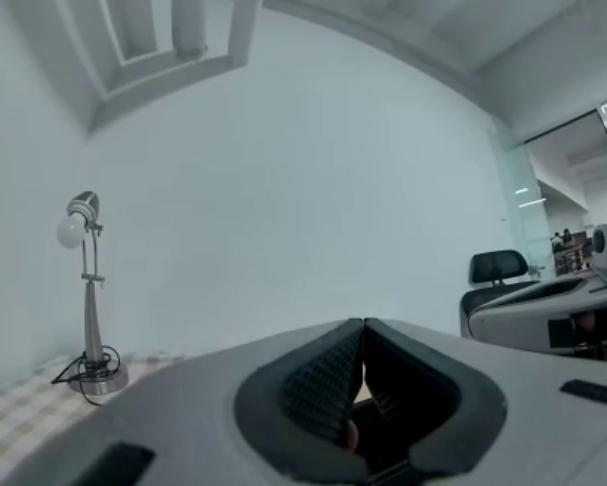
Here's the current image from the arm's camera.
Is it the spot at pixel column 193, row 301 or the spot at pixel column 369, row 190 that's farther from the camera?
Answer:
The spot at pixel column 369, row 190.
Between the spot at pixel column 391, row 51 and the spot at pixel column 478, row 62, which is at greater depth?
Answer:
The spot at pixel column 478, row 62.
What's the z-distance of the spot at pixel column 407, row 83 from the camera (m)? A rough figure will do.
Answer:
1.11 meters.
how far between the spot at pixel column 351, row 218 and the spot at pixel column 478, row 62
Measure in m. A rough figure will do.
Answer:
2.91 meters.
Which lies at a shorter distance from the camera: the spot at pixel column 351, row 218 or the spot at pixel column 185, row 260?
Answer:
The spot at pixel column 185, row 260.
